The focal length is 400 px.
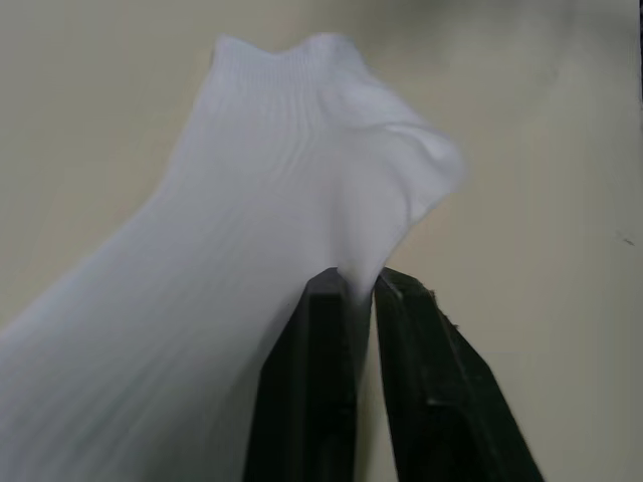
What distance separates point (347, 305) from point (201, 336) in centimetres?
3.5

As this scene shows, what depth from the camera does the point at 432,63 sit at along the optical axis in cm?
18.8

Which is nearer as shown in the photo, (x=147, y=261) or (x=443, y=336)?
(x=443, y=336)

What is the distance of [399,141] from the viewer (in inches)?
5.14

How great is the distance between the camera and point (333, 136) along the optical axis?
5.18 inches

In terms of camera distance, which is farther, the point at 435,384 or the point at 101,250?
the point at 101,250

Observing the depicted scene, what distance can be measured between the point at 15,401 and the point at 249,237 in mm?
60

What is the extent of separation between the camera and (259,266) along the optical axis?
0.329 feet

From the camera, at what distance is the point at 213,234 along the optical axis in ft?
0.34

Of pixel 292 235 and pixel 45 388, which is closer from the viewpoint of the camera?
pixel 45 388

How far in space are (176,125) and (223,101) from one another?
1.8 cm

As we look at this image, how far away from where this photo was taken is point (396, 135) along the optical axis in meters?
0.13

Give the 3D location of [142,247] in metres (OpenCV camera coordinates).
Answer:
(-0.045, 0.002, 0.100)

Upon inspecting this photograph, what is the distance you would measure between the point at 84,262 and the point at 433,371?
88 mm

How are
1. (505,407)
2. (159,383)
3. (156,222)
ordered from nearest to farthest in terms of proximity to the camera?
(505,407) < (159,383) < (156,222)

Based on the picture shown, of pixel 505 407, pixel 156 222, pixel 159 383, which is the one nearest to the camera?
pixel 505 407

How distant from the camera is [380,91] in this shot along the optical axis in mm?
155

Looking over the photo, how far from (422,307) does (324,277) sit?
2.2 centimetres

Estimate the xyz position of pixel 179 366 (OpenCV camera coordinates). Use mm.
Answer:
(-30, 26, 82)

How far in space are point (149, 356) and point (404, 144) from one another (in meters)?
0.10

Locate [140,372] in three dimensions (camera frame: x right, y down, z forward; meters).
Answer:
(-0.037, 0.027, 0.081)

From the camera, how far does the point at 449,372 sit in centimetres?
6.2

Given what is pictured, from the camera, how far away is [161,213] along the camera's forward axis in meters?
0.11
